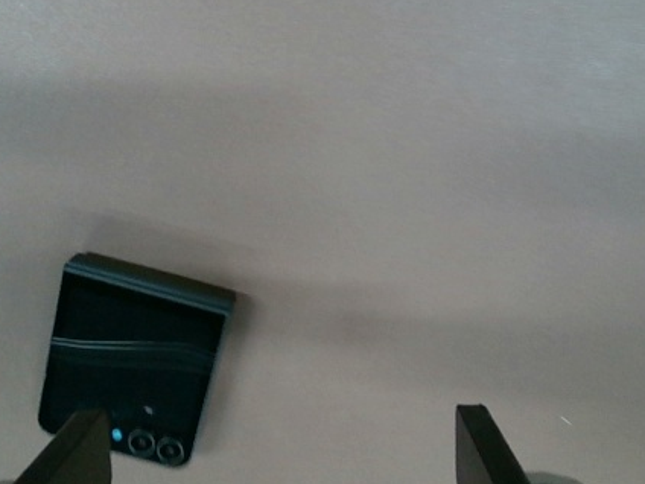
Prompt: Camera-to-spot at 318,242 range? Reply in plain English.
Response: The depth of the spot at 318,242 is 24.8 centimetres.

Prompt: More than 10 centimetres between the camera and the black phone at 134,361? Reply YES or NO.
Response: YES

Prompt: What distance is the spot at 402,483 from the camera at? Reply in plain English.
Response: Measured from the camera, the spot at 402,483 is 27.9 centimetres away.

